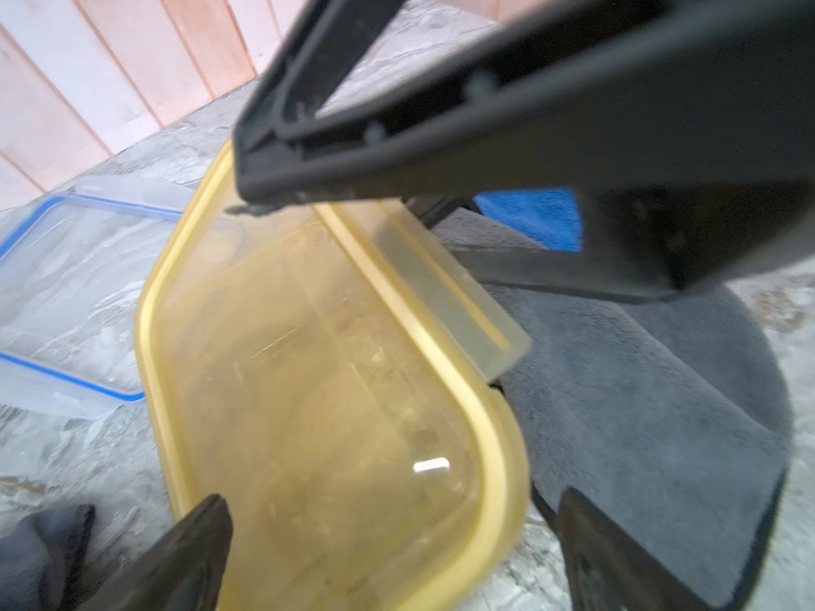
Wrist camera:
left or right from the gripper to the blue-rimmed lid:
Left.
forward gap from fingertips along the gripper's axis to the blue-rimmed lid:
7 inches.
